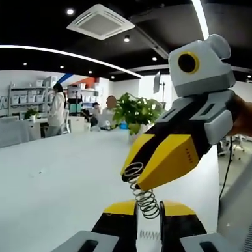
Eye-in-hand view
Q1. Compare the depth of point x=62, y=131 and point x=80, y=39. Which is farther?
A1. Point x=80, y=39.

Q2. Which object has the greater depth, point x=104, y=81 or point x=115, y=46?
A2. Point x=104, y=81.

Q3. quick q: point x=228, y=83 under 0.2 m from the cam?
A3. Yes.

Q4. If I'm looking through this camera, how far away is point x=66, y=48? No need to be exact.
A4. About 3.8 m.

Q5. What distance separates point x=213, y=154 from the camera? No need to be exact.
A5. About 0.6 m.

Q6. I want to know how far point x=80, y=39 is from point x=115, y=46. No need to be exact.
A6. About 1.2 m.

